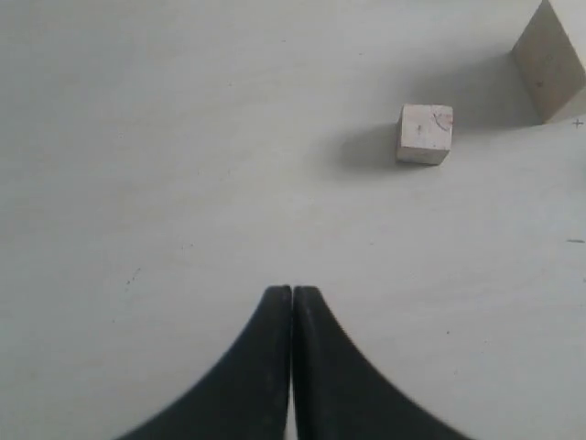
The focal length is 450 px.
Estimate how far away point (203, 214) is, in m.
0.415
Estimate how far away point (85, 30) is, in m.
0.483
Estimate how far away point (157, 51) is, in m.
0.467
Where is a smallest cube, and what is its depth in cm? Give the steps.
Location: (424, 142)
Endpoints: (422, 163), (427, 104)
Apparent size = sqrt((427 - 422)^2 + (163 - 104)^2) = 59 px
Real size ≈ 5.0 cm
Distance = focal length * real size / apparent size = 450 * 5.0 / 59 = 38.1 cm
